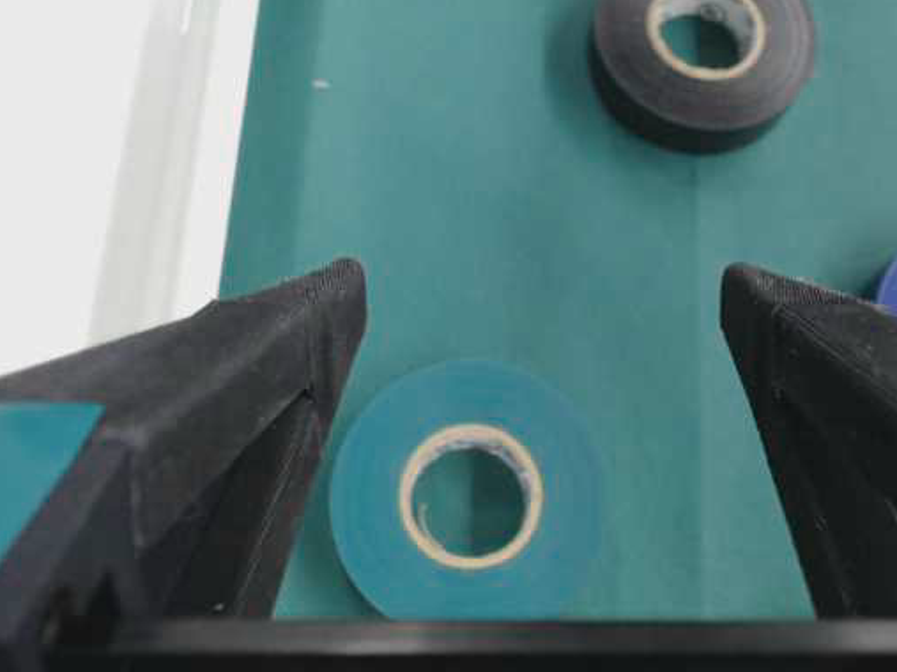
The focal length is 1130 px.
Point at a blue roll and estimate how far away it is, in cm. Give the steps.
Location: (492, 407)
Endpoints: (329, 489), (600, 489)
Span in the image = 600 - 329 = 271 px
True span ≈ 7.1 cm
Depth = focal length · true span / span in the image = 1130 · 7.1 / 271 = 29.6 cm
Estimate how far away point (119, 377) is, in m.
0.109
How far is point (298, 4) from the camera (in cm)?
35.7
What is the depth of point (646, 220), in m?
0.344
